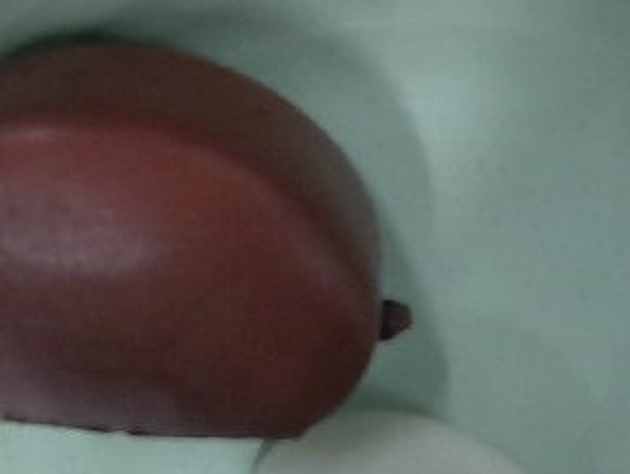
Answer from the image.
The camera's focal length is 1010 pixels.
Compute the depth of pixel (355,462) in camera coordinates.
approx. 142 millimeters
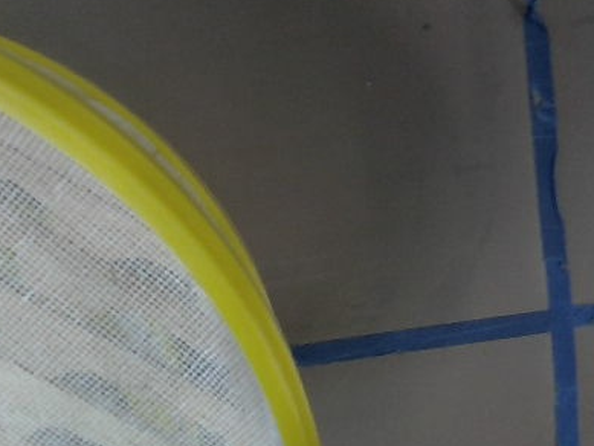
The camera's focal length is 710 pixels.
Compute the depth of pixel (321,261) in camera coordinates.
approx. 294 millimeters
